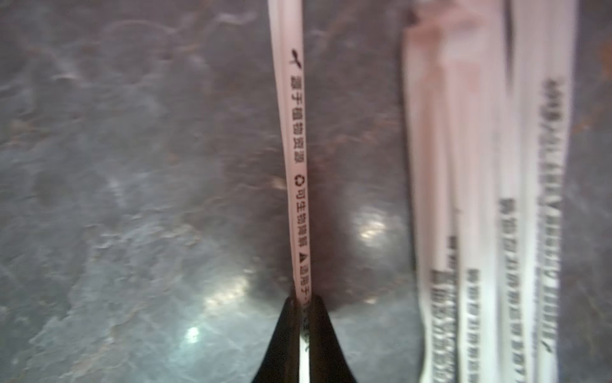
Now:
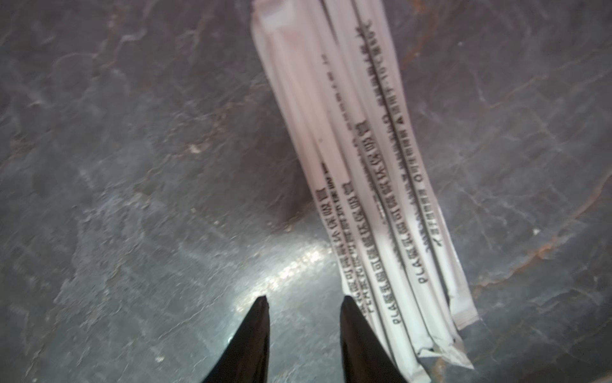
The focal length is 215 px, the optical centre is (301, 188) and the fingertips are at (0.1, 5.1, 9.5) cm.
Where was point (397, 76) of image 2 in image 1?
[566, 151]
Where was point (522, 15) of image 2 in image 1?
out of view
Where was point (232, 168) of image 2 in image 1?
[322, 217]
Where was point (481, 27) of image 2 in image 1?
out of view
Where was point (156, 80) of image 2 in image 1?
[252, 84]
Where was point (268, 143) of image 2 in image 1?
[376, 195]
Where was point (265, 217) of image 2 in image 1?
[346, 282]
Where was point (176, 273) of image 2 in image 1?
[211, 330]
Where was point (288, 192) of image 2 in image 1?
[384, 258]
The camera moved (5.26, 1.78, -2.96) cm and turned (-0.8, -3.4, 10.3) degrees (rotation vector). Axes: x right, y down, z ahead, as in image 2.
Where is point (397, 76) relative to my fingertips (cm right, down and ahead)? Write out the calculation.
Same point in image 1: (566, 151)
Lens distortion: small
With the camera's turn undone = (566, 151) rotated by (0.8, 3.4, -10.3) degrees = (589, 93)
Shift in x = 589 - 397 = 192 px
Pixels from centre = 589 - 301 = 288 px
Depth = (focal length * move right - pixels from centre * move ahead) / shift = (215 * 5.26 - 288 * (-2.96)) / 192 = (1130.9 - (-852.48)) / 192 = 1983.38 / 192 = 10.3 cm
Right of the camera: about 4.6 cm
Down from the camera: about -5.0 cm
Offset = (right, down, depth) - fingertips = (4.6, -5.0, 10.3) - (0.1, 5.1, 9.5) = (4.5, -10.1, 0.8) cm
Would the fingertips close on that exact spot? no
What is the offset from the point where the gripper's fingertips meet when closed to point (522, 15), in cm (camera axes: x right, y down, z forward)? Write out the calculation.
Same point in image 1: out of view, so can't triangulate
Depth: about 9.8 cm
Right of the camera: about 10.2 cm
Down from the camera: about -7.3 cm
Offset = (right, down, depth) - fingertips = (10.2, -7.3, 9.8) - (0.1, 5.1, 9.5) = (10.1, -12.4, 0.3) cm
Would the fingertips close on that exact spot? no
